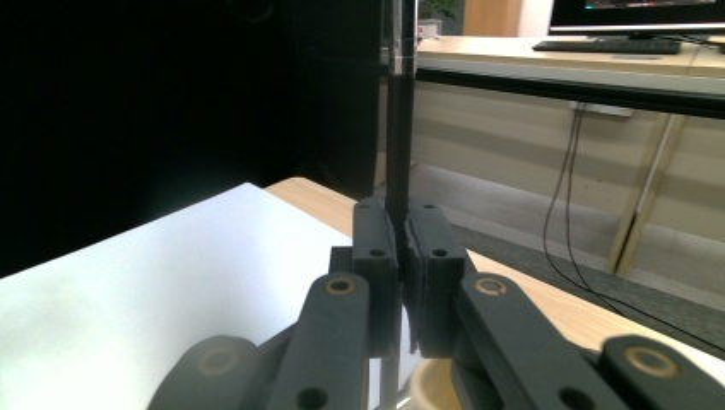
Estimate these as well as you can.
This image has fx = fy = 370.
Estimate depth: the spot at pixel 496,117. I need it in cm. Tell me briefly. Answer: The estimated depth of the spot at pixel 496,117 from the camera is 139.8cm.
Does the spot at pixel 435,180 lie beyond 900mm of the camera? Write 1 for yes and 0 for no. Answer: 1
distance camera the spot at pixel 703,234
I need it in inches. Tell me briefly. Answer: The spot at pixel 703,234 lies at roughly 45.1in from the camera.
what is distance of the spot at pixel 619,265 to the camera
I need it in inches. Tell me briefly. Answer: The spot at pixel 619,265 sits 53.3in from the camera.
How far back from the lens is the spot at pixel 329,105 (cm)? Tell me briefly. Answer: The distance between the lens and the spot at pixel 329,105 is 131.4cm.
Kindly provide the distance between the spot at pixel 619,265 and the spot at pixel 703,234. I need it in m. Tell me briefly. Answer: The distance separating the spot at pixel 619,265 and the spot at pixel 703,234 is roughly 0.271m.
